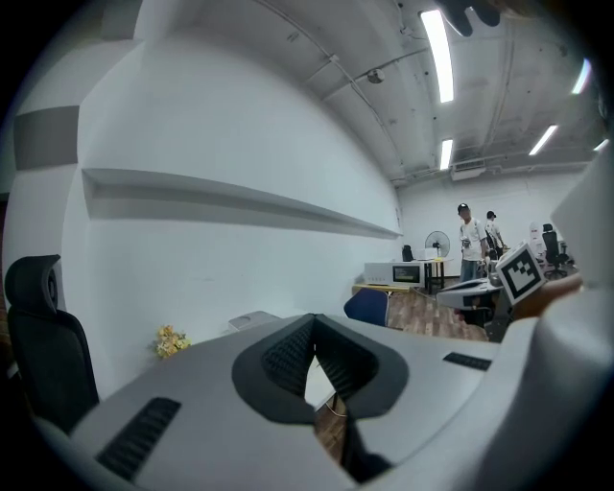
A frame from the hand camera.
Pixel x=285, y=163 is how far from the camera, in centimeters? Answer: 82.3 centimeters
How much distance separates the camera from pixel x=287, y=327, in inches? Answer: 3.5 inches
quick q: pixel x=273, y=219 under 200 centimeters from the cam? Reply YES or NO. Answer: YES
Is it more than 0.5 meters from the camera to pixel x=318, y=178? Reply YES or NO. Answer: YES
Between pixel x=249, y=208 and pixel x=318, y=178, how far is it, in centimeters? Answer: 57.0 centimeters
